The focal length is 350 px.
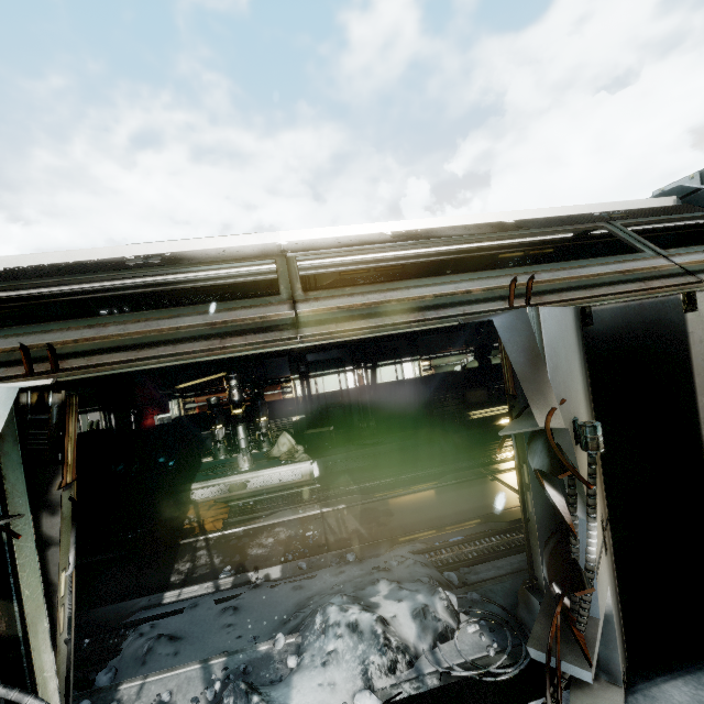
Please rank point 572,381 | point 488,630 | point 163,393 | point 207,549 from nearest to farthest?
point 572,381 < point 488,630 < point 207,549 < point 163,393

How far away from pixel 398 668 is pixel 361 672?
304mm

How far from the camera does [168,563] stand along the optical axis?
580 cm

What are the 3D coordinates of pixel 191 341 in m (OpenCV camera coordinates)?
(-1.14, -0.07, 2.51)

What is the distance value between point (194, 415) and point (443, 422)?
7.33m

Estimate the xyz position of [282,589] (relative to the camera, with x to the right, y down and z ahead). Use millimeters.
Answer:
(-931, 3159, 4691)

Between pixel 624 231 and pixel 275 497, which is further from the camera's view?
pixel 275 497

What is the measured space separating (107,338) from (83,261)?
9.80 feet

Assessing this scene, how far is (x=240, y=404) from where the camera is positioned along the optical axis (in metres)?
8.87

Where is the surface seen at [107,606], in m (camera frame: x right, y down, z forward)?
(-3.37, 3.51, 4.85)

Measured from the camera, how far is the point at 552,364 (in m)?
1.77

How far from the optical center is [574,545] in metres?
2.03

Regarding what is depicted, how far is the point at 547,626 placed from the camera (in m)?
2.04

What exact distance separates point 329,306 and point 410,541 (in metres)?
4.25

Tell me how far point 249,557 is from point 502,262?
308 inches

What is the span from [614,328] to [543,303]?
1.81 feet

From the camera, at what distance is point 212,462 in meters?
9.88

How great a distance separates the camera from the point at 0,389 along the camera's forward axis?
1469 millimetres

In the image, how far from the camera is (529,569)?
3016mm

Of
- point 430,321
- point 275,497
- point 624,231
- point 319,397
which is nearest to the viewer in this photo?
point 430,321

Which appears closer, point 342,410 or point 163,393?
point 163,393

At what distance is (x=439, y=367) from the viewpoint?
11258 millimetres

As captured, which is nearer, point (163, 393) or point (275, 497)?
point (275, 497)
